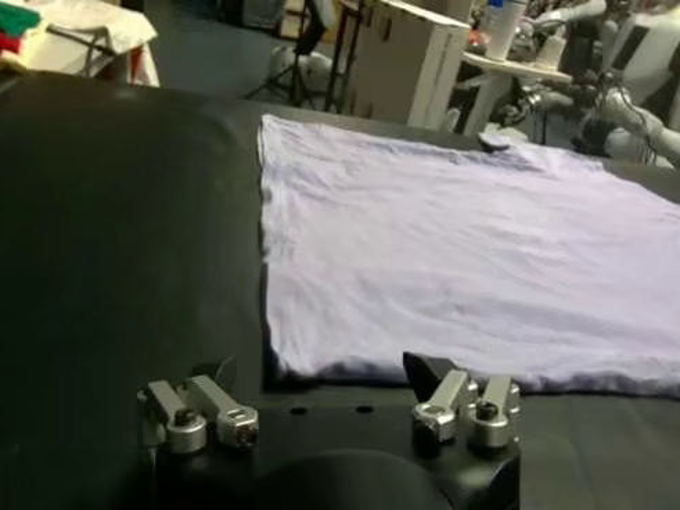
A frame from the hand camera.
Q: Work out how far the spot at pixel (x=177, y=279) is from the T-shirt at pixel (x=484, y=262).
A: 0.247 m
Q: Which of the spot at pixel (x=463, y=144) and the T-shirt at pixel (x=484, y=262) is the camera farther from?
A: the spot at pixel (x=463, y=144)
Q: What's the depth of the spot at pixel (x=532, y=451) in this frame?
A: 0.242 m
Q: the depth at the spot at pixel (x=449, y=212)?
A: 0.457 m
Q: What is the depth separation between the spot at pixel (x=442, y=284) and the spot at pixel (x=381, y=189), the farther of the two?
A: 0.121 m
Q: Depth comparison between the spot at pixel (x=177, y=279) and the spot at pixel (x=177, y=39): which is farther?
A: the spot at pixel (x=177, y=39)
